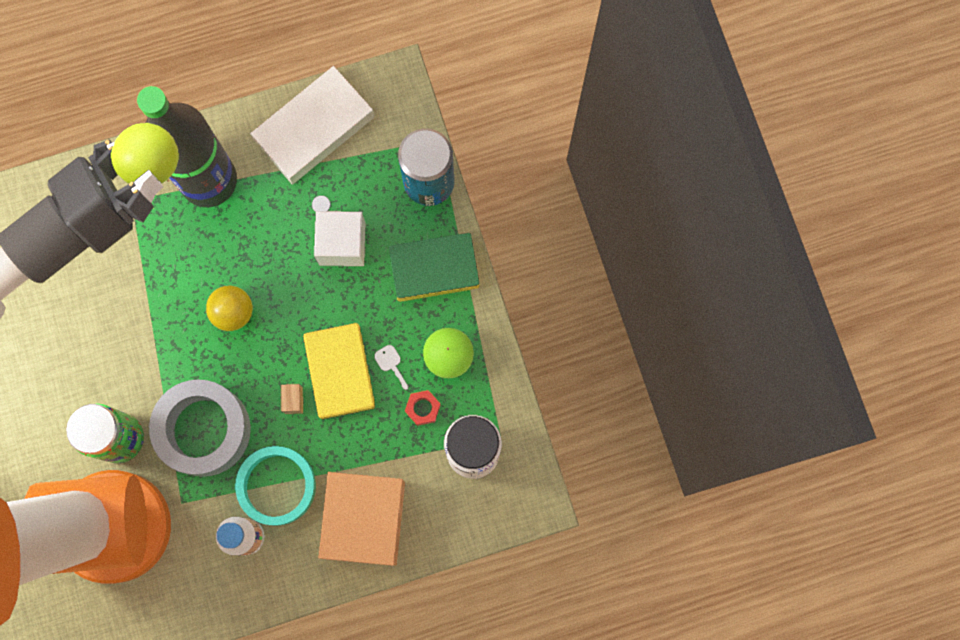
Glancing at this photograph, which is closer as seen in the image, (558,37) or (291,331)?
(291,331)

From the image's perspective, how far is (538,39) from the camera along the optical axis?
2602 millimetres

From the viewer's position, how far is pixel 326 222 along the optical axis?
163.7cm

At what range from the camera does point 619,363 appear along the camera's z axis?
2.487 m

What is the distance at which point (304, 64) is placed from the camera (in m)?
2.593

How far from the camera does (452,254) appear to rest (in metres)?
1.662

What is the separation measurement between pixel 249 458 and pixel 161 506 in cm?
11.9

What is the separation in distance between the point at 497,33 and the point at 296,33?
1.304 feet

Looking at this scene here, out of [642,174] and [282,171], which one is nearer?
[282,171]

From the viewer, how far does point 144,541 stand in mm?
1533

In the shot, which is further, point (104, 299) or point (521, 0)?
point (521, 0)

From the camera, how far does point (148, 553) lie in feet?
5.204

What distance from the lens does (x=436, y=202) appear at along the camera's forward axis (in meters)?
1.684

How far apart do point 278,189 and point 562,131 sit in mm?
983

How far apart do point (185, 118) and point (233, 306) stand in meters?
0.252

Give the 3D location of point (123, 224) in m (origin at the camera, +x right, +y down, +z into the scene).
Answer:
(-0.361, -0.097, 1.332)

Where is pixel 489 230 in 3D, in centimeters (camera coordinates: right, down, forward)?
(1.8, -17.2, 253.3)
